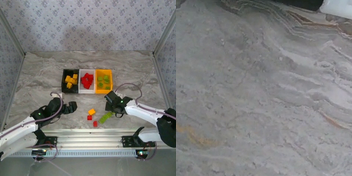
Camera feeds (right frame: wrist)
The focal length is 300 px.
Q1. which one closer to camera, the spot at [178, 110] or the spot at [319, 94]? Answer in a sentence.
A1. The spot at [178, 110] is in front.

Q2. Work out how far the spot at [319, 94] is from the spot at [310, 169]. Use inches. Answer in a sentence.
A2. It's about 2.1 inches.

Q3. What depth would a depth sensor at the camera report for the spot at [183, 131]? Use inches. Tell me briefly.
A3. 7.0 inches from the camera.

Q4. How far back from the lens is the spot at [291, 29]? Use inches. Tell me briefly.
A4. Around 8.7 inches.

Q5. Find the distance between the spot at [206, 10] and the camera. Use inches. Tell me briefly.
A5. About 8.0 inches from the camera.

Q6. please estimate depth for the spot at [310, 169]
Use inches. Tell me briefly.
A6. Depth: 7.7 inches.

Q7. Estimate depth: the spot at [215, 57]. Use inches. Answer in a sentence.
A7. That's 7.7 inches.

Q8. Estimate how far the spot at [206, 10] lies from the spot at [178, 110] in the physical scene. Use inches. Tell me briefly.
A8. Roughly 2.7 inches in a straight line.

